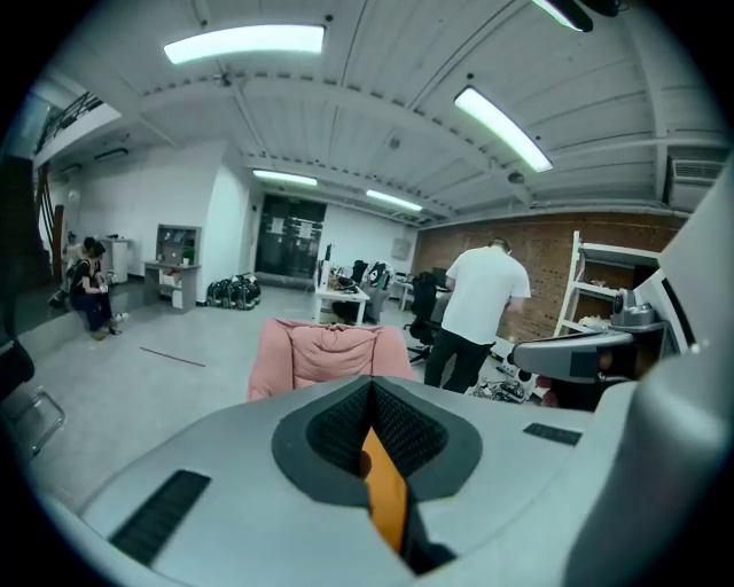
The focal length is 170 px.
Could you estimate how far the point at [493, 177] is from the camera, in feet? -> 5.8 ft.
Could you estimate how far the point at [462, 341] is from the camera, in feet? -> 3.4 ft.
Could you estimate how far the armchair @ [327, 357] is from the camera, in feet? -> 2.2 ft.
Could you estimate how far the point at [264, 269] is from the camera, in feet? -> 15.0 ft.
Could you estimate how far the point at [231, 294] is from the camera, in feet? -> 8.0 ft.
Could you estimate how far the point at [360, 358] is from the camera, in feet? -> 2.4 ft.
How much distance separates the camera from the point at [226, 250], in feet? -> 9.0 ft.
